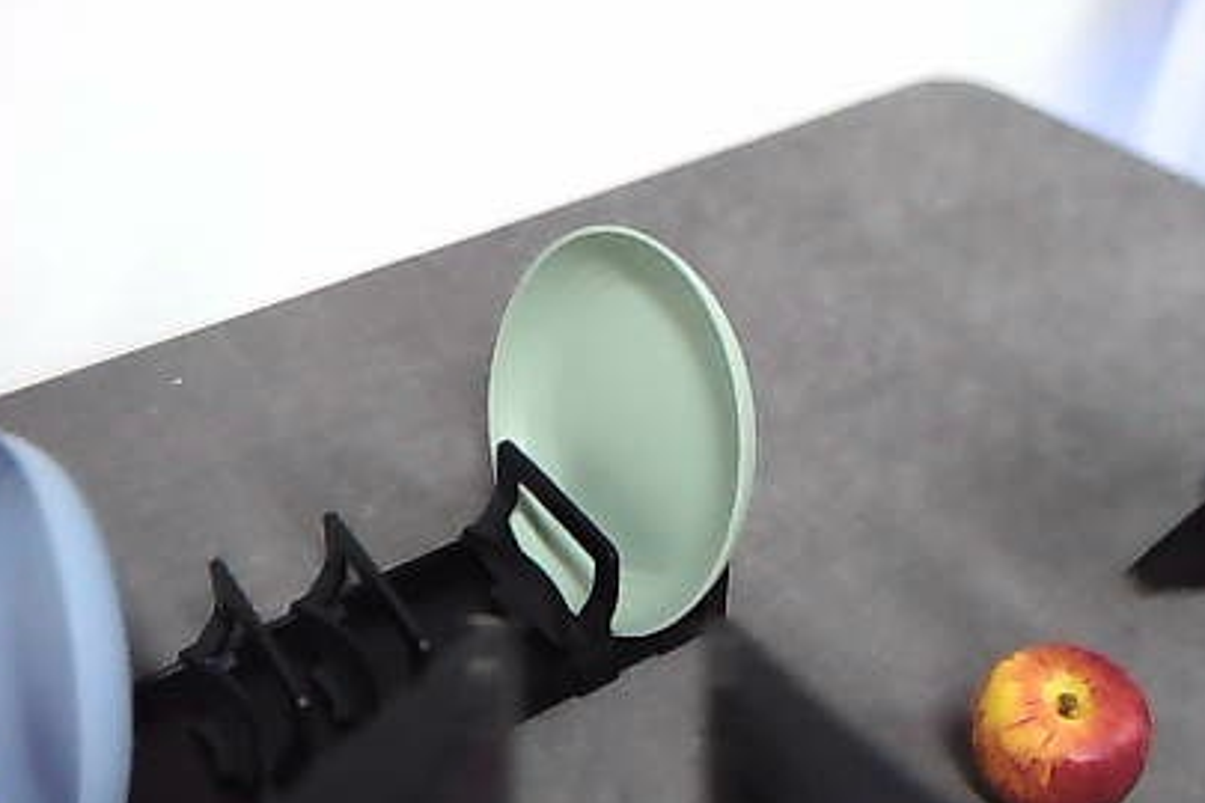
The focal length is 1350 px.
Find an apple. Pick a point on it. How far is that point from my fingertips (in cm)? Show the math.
Where the fingertips would meet: pixel (607, 663), depth ≈ 13.3 cm
Apple: pixel (1063, 733), depth ≈ 56.2 cm
Forward = object depth - fingertip depth = 56.2 - 13.3 = 42.9 cm
Right of the fingertips ≈ 18.9 cm
Down from the fingertips ≈ 11.5 cm
Total distance = √(forward² + right² + down²) = √(42.9² + 18.9² + 11.5²) = 48.3 cm
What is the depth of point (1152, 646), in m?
0.679
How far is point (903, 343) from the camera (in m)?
0.882
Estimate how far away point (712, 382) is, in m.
0.614
